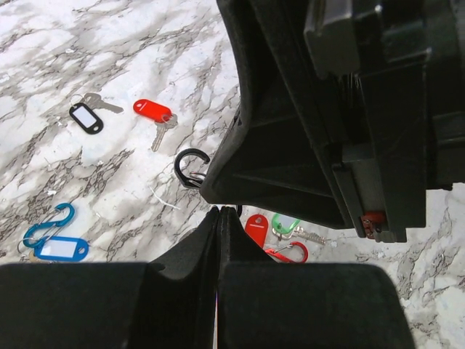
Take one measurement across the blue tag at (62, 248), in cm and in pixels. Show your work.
True size: about 4.7 cm
Endpoints: (37, 246), (88, 250)
Apparent size = sqrt((88 - 37)^2 + (250 - 246)^2) = 51 px
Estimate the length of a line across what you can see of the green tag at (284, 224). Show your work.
True size: about 2.3 cm
Endpoints: (272, 221), (294, 228)
Apparent size = sqrt((294 - 272)^2 + (228 - 221)^2) = 23 px
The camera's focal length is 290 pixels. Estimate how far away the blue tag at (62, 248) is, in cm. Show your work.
Distance = focal length * true size / apparent size = 290 * 4.7 / 51 = 26.7 cm
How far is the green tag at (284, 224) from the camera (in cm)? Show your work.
Distance = focal length * true size / apparent size = 290 * 2.3 / 23 = 29.0 cm
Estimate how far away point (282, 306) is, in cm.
3.0
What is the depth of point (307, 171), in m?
0.11
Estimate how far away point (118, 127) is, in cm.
32.7
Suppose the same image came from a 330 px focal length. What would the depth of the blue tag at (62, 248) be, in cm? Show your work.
Distance = focal length * true size / apparent size = 330 * 4.7 / 51 = 30.4 cm
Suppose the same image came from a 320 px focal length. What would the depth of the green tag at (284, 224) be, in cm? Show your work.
Distance = focal length * true size / apparent size = 320 * 2.3 / 23 = 32.0 cm
